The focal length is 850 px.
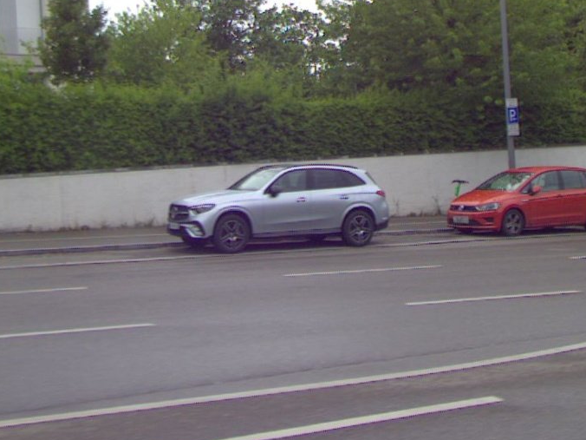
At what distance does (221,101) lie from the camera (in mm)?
23452

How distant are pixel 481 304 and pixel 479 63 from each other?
19310mm

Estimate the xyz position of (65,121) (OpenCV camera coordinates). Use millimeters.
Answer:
(-5807, -2410, 21413)

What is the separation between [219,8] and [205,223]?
45.7 metres

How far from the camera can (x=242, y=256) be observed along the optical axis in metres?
14.8

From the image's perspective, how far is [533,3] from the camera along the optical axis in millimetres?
26838

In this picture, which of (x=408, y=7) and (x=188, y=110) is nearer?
(x=188, y=110)

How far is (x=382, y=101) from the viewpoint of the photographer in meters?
26.5

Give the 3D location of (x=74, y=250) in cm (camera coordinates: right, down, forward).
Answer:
(-403, 53, 1556)

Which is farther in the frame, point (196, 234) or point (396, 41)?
point (396, 41)

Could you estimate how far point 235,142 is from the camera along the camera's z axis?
935 inches

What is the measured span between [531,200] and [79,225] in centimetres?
1093

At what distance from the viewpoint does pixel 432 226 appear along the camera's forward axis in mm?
20689

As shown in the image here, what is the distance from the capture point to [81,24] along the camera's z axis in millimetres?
22864

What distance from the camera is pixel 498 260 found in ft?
46.8

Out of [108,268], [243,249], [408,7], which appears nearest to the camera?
[108,268]

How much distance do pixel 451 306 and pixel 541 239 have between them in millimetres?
9117

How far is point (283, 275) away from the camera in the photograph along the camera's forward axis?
12110 millimetres

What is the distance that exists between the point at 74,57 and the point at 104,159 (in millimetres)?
3312

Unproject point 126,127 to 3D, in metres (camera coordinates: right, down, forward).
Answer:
(-4.40, -2.37, 22.33)

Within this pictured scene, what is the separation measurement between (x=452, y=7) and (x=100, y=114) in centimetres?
1236

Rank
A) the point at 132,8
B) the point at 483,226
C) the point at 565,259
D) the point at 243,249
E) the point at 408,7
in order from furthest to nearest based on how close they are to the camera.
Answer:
the point at 132,8
the point at 408,7
the point at 483,226
the point at 243,249
the point at 565,259

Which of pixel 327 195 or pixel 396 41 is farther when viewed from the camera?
pixel 396 41
